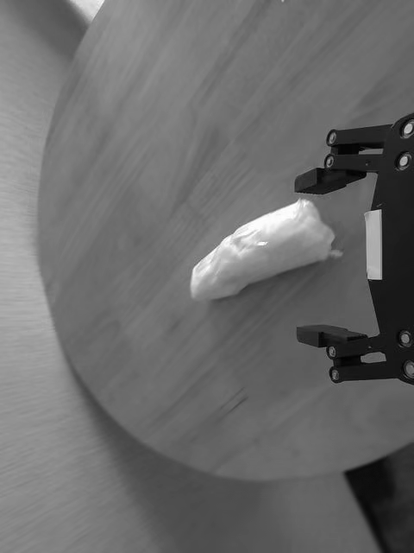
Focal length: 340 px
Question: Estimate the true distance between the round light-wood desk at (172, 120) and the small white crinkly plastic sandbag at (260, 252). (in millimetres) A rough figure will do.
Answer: 208

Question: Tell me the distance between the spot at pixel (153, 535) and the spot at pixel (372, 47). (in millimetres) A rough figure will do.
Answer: 587

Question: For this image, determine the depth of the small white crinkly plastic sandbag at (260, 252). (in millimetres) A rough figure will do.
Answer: 257

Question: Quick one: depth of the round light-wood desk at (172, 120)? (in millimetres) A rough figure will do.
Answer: 371

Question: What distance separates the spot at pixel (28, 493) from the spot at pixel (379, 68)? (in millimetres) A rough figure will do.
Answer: 525

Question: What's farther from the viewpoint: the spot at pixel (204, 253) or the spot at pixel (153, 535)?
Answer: spot at pixel (153, 535)

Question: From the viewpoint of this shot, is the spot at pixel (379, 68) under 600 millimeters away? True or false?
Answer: True

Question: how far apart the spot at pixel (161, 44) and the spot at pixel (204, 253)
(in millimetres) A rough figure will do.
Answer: 249

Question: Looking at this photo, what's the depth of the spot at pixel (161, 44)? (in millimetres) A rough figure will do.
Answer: 381

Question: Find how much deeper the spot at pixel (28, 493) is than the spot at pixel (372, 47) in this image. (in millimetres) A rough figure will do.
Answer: 109

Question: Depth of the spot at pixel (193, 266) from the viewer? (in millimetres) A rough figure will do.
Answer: 350

